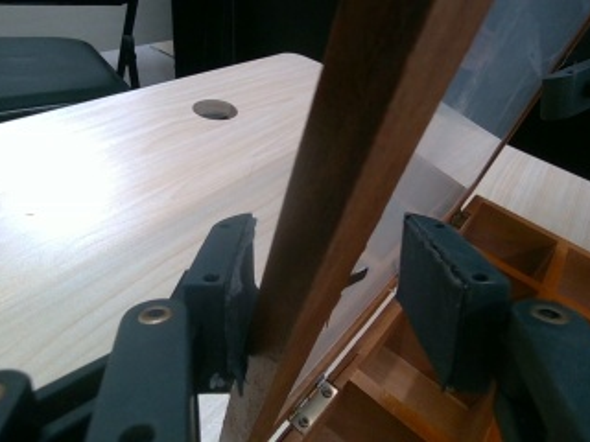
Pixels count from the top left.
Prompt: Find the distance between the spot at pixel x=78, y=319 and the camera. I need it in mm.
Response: 227

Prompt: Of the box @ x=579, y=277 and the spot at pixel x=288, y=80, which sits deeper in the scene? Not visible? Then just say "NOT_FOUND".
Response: spot at pixel x=288, y=80

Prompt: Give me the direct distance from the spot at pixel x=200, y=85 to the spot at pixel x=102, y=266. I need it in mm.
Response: 304

